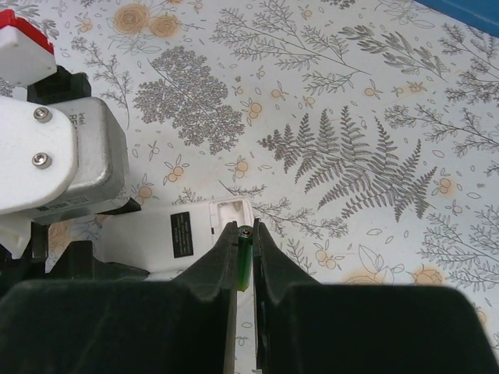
Of the black label and the green battery, the one farther from the camera is the black label.
Physically, the black label is about 4 cm in length.
The distance separating the black label near column 181, row 220 and the green battery near column 245, row 245 is roughly 15 cm.
